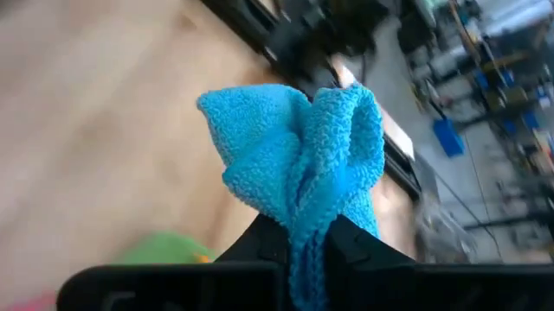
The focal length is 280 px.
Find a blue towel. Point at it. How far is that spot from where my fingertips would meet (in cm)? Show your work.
Where the fingertips would meet: at (301, 205), depth ~ 10.9 cm
Blue towel: at (303, 164), depth ~ 8.8 cm
Forward = object depth - fingertip depth = 8.8 - 10.9 = -2.1 cm
Right of the fingertips ~ -0.1 cm
Down from the fingertips ~ -1.6 cm
Distance = sqrt(forward**2 + right**2 + down**2) = sqrt((-2.1)**2 + (-0.1)**2 + (-1.6)**2) = 2.6 cm
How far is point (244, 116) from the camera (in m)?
0.10
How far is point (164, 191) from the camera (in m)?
0.23
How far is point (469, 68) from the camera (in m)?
3.66
